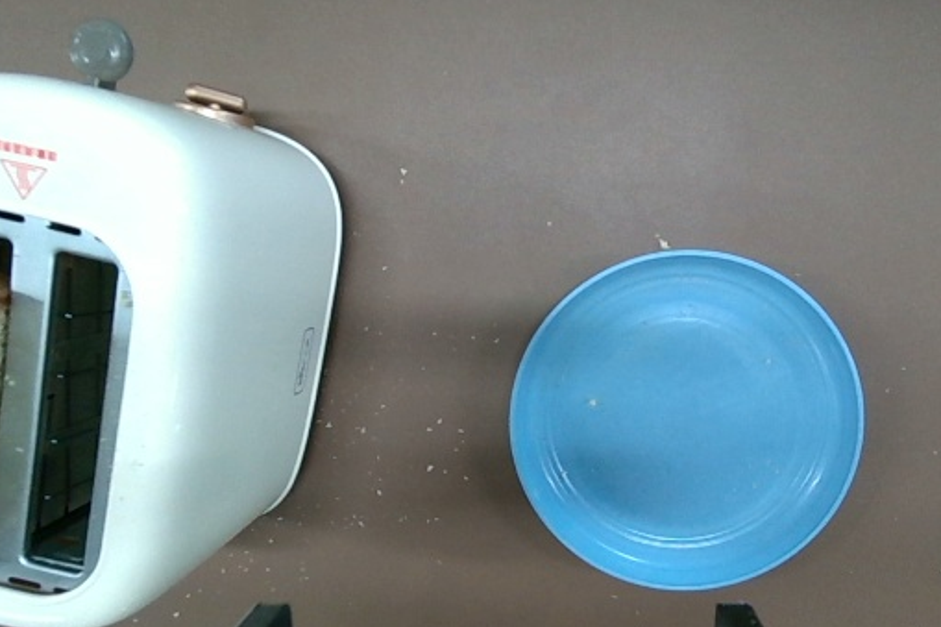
Prompt: What sideways direction in this view does the toaster need to be moved for it to be in line with the gripper?
Response: Right.

Prompt: In the photo, does the blue plate @ x=686, y=422 sit to the right or to the left of the fingertips?
Response: Right.

Prompt: Against the toaster, is the blue plate @ x=686, y=422 nearer to or farther from the camera? Reply closer or farther.
Response: Farther.

